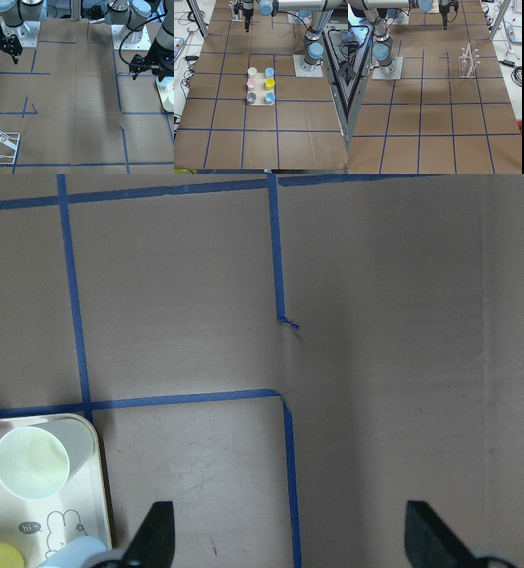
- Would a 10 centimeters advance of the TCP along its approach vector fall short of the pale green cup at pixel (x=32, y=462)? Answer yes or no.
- Yes
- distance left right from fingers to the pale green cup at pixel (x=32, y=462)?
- Left by 27.8 centimeters
